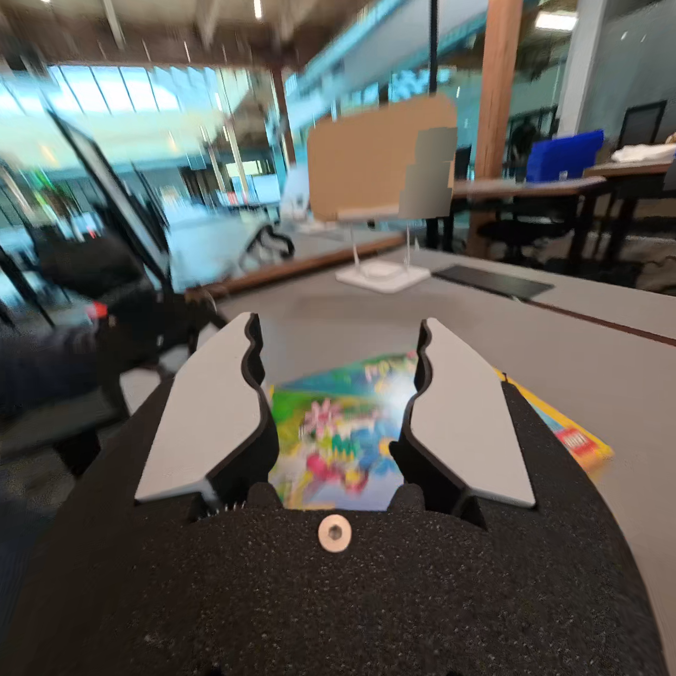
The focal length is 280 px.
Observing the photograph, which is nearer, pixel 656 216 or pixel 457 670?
pixel 457 670

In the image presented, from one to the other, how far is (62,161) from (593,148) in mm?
6211

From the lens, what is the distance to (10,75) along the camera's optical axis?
3653 millimetres

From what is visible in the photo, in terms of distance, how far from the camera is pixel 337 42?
4.31 m

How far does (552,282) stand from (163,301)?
0.70 metres

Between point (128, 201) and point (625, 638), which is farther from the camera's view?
point (128, 201)

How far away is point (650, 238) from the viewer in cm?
284.8

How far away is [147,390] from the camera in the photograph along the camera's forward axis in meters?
0.23

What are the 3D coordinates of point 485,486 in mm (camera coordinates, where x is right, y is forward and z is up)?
(31, 61, -32)

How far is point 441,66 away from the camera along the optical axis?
413.3 centimetres

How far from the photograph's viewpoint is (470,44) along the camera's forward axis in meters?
3.79

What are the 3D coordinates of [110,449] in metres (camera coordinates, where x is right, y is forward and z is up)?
(-0.054, 0.067, -0.026)

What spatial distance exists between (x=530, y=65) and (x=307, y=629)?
4.94 meters

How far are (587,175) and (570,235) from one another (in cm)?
162.0

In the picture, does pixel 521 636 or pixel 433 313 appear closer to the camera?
pixel 521 636

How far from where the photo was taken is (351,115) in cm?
65.2

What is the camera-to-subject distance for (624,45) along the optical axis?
101.04 inches

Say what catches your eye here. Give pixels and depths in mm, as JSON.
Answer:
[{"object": "box", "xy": [340, 431], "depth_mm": 247}]
